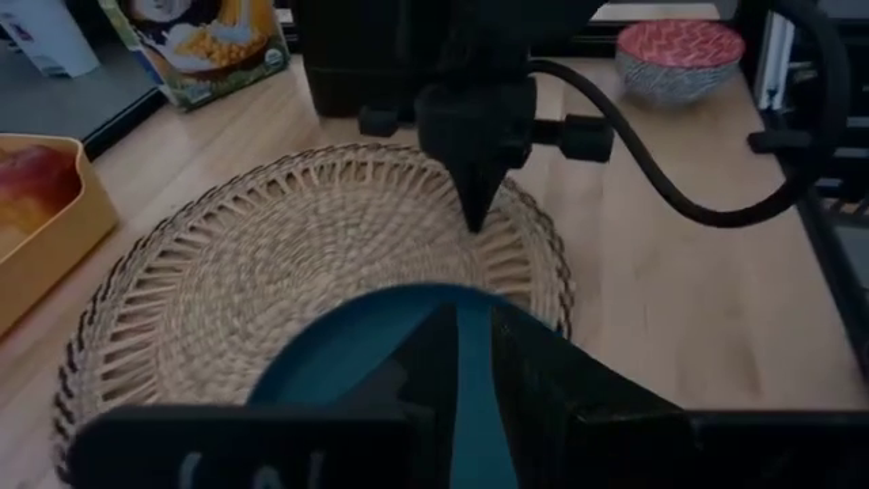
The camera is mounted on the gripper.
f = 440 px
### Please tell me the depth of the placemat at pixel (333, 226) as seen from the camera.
Roughly 389 millimetres.

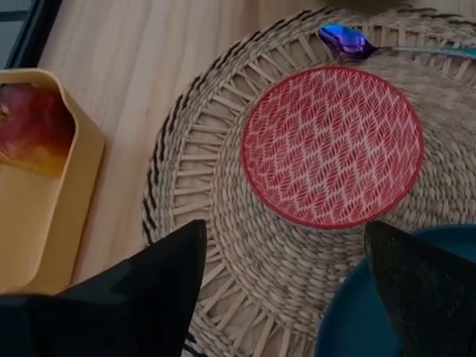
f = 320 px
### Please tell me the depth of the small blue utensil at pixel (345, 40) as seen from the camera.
Roughly 290 millimetres.

